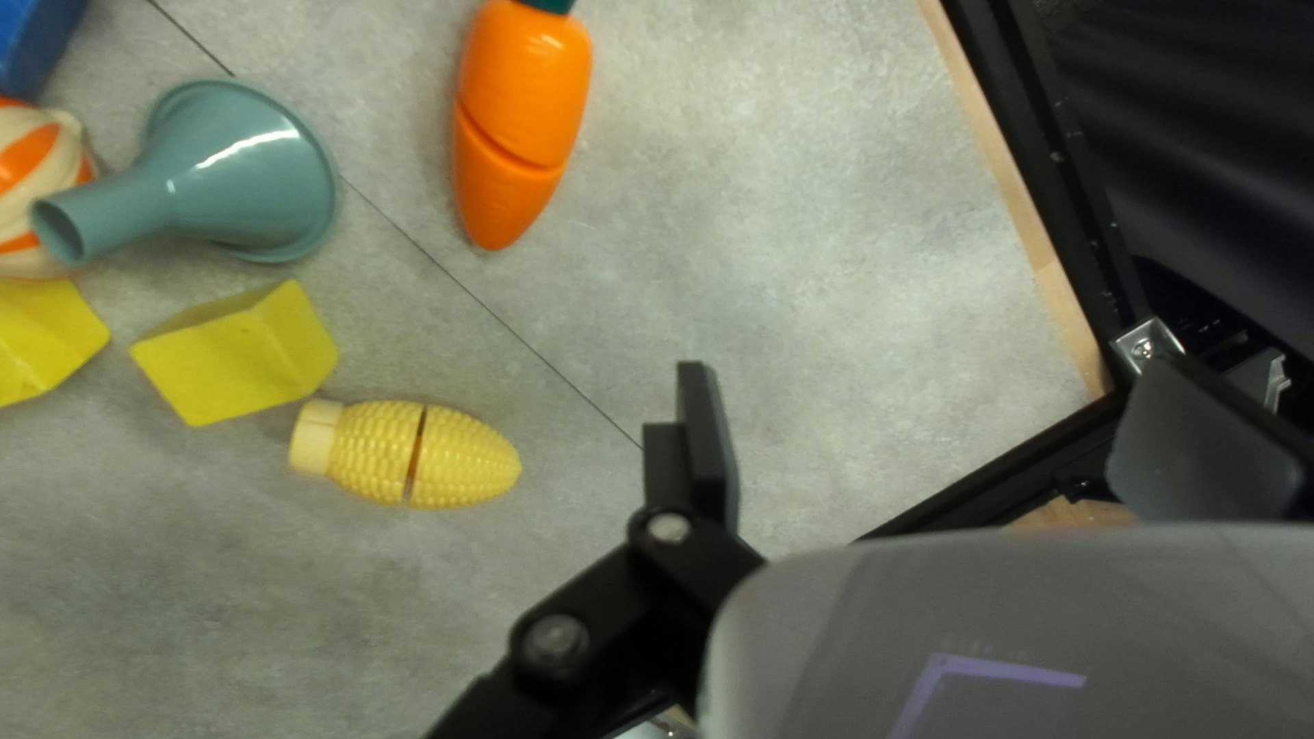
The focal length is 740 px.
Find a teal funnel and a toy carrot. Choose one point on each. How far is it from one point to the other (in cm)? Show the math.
Teal funnel: at (230, 180), depth ≈ 19.7 cm
Toy carrot: at (527, 62), depth ≈ 18.5 cm
Offset in the image plane ≈ 8.6 cm
Depth offset = 19.7 − 18.5 = 1.2 cm
Total distance = √(offset in the image plane² + depth offset²) = √(8.6² + 1.2²) = 8.7 cm
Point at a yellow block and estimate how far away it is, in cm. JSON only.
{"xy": [239, 355], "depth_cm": 21.7}
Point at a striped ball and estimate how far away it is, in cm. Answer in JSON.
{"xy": [43, 157], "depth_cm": 17.9}
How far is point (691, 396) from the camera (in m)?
0.13
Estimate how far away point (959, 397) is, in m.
0.31
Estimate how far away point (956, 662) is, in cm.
6.9
